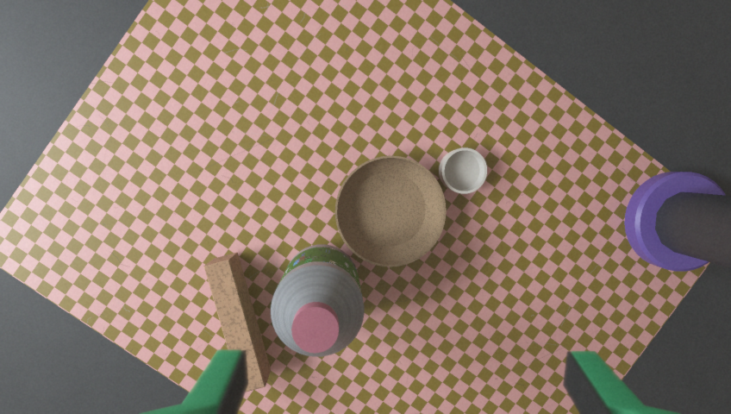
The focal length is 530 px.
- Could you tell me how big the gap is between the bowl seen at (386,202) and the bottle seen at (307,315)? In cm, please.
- 0.8 centimetres
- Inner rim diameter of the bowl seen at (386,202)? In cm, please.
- 9.1 centimetres
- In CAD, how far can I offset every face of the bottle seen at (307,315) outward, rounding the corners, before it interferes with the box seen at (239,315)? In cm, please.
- 3.2 centimetres
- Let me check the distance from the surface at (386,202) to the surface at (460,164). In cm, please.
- 7.5 centimetres
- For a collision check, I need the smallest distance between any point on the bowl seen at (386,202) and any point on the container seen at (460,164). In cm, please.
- 0.7 centimetres
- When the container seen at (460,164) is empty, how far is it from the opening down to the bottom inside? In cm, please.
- 1.4 centimetres
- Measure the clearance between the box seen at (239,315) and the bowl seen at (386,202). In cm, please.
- 9.2 centimetres
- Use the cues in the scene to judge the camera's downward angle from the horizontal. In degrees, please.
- 85 degrees
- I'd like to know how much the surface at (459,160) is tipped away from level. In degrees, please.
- 0 degrees
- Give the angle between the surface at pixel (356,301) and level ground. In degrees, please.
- 54 degrees
